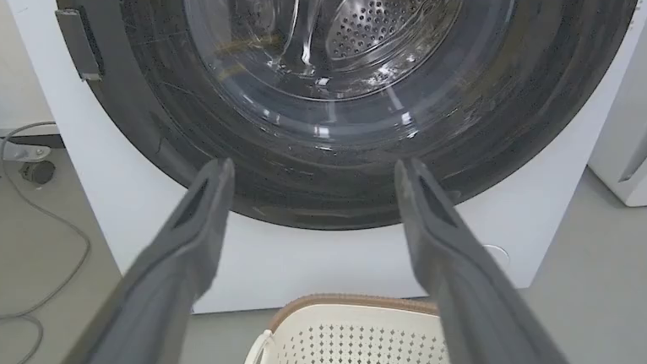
Operator: From where this photo was taken, how far away is the point at column 34, row 134? A rough figure will do. Tell me briefly.
Robot: Maybe 101cm.
Operator: Between the point at column 508, row 296 and the point at column 304, row 103, what's closest to the camera? Tell me briefly.
Robot: the point at column 508, row 296
Operator: Which one is more in the foreground, the point at column 115, row 9 or the point at column 563, row 323? Tell me briefly.
Robot: The point at column 115, row 9 is closer to the camera.
